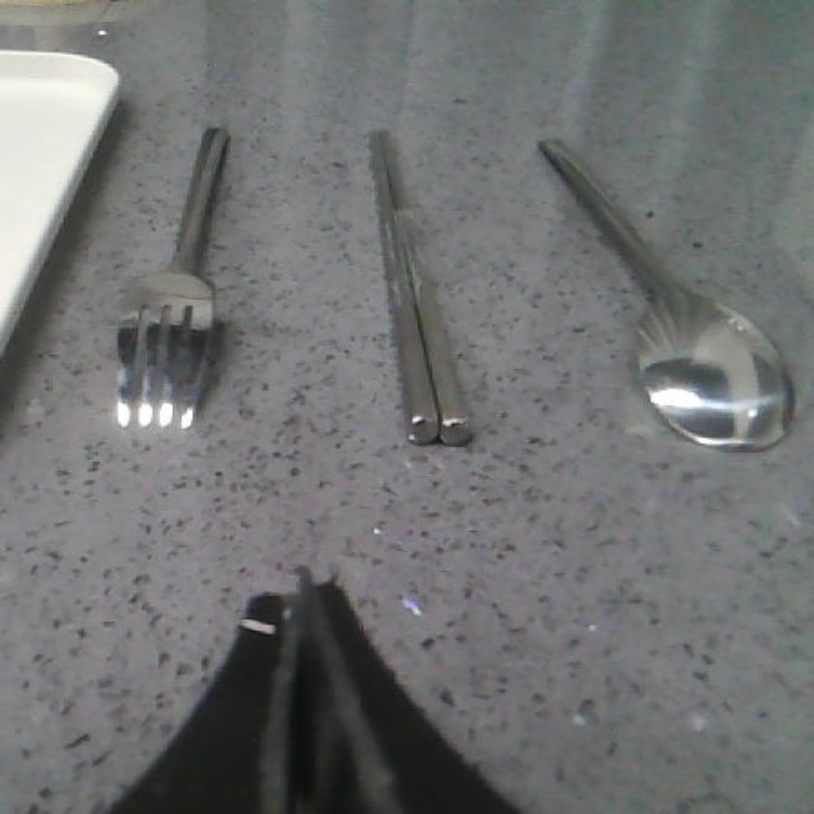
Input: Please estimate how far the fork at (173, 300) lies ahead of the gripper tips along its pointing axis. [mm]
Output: around 123 millimeters
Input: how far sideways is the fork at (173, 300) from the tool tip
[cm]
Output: 3.2 centimeters left
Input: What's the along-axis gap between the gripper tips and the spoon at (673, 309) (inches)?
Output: around 6.0 inches
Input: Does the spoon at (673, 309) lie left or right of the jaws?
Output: right
